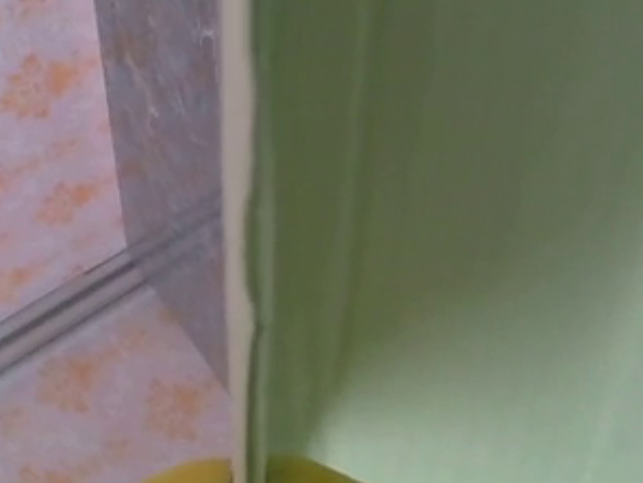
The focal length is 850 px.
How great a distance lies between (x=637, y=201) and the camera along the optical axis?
4.00 inches

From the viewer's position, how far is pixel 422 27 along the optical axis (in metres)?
0.08

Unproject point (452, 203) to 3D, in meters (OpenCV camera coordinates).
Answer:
(0.014, -0.004, 0.095)

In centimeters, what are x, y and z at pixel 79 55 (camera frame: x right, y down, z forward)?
(-14.0, -10.7, 47.5)

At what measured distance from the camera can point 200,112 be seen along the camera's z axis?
387 millimetres

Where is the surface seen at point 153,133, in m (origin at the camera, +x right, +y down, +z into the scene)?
(-0.094, -0.060, 0.463)

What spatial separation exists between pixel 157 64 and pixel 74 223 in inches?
10.51

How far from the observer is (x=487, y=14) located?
8.5 centimetres

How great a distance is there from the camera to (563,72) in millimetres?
90

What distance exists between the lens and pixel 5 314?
0.68 m

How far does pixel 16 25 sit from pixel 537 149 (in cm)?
39.0

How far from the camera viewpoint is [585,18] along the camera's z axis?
88mm

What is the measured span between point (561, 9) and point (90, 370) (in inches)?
26.81

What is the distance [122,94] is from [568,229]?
15.92 inches

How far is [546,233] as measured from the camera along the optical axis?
0.10m

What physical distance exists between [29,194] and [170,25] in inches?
9.74

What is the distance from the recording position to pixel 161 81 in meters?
0.41
